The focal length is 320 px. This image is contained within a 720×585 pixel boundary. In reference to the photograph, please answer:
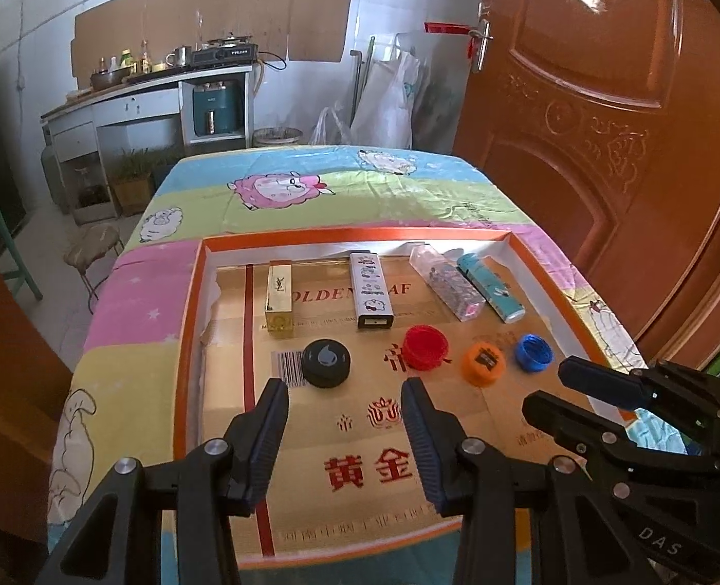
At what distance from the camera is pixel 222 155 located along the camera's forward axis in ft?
1.517

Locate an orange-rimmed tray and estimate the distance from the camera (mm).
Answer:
(196, 305), 197 mm

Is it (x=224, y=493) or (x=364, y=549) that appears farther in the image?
(x=364, y=549)

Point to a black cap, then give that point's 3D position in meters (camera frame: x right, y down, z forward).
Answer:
(327, 363), at (-0.019, 0.042, 0.182)

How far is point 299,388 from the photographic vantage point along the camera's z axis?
18.0 cm

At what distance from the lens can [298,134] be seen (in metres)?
1.650

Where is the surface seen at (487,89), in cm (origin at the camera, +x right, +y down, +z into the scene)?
(38.7, -61.0, 74.8)

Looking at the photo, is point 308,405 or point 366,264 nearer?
point 308,405

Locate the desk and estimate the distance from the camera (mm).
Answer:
(299,192), 371 mm

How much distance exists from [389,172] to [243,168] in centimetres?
21.8

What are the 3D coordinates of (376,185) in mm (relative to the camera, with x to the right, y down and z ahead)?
(24, -144, 409)

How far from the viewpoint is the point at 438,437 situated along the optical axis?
8.3cm

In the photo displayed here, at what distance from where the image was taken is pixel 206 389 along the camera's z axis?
16.9 centimetres

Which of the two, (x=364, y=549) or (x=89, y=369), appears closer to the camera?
(x=364, y=549)

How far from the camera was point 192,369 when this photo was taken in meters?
0.169

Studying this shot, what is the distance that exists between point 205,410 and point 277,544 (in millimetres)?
87

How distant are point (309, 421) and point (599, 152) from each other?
706 mm

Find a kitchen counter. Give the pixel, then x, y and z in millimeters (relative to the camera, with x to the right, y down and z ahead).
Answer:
(145, 89), at (-988, -970, 989)

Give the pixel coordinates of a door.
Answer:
(607, 125)

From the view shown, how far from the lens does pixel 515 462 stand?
0.237ft

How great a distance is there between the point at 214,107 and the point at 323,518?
5.554 ft

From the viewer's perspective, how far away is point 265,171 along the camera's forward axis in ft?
1.353
